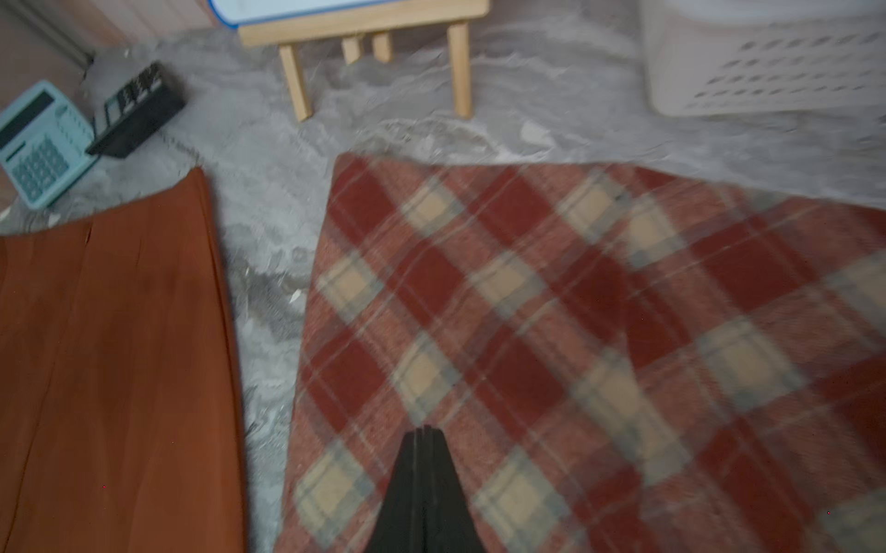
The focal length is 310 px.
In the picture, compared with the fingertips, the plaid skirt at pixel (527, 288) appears higher.
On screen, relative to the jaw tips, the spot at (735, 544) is lower.
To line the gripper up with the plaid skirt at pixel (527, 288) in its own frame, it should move 0.074 metres to the right and 0.029 metres down.
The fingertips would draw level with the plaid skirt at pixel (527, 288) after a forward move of 0.147 metres.
